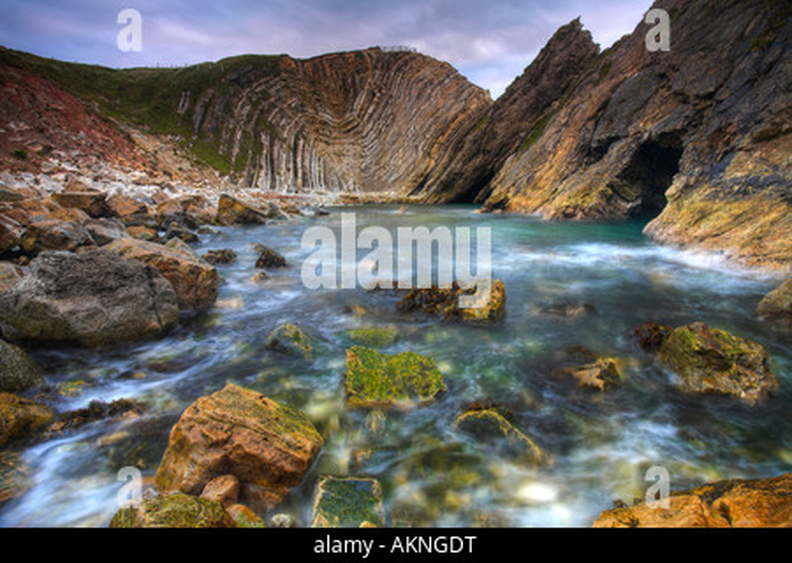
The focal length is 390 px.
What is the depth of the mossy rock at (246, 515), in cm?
245.5
